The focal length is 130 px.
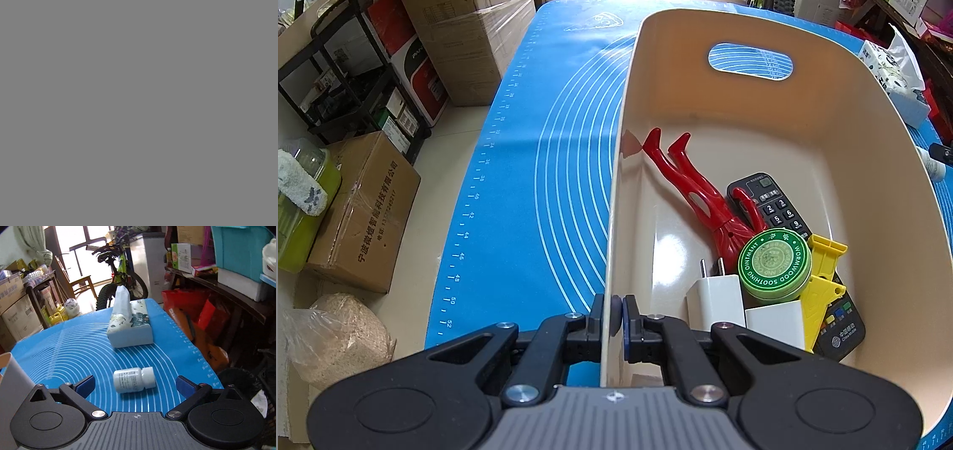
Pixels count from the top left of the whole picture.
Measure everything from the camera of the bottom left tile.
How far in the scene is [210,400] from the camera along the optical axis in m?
0.078

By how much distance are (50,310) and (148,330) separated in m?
1.502

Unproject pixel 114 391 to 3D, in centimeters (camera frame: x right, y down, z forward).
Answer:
(-3.9, 7.5, 20.8)

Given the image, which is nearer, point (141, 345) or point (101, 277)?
point (141, 345)

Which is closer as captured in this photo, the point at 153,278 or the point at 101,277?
the point at 153,278

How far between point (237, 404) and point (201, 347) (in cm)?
52.3

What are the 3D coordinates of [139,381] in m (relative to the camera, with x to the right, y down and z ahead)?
(0.003, 0.049, 0.180)

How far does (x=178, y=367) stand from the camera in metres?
0.224

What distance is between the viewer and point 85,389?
0.105 metres

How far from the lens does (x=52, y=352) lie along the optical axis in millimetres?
318

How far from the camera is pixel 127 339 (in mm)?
267

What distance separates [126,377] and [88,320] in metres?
0.308

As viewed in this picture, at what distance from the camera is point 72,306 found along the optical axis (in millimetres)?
1512

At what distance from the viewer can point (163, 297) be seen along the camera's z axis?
1.006 metres

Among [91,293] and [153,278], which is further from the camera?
[91,293]

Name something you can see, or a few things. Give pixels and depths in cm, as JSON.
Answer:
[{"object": "soft floral tissue pack", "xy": [131, 327], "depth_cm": 24.9}, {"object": "blue silicone mat", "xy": [69, 353], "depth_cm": 30.1}, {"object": "small white plastic bottle", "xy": [133, 382], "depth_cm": 18.0}]

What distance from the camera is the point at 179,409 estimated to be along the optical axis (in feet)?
0.204

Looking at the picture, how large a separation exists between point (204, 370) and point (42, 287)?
65.94 inches
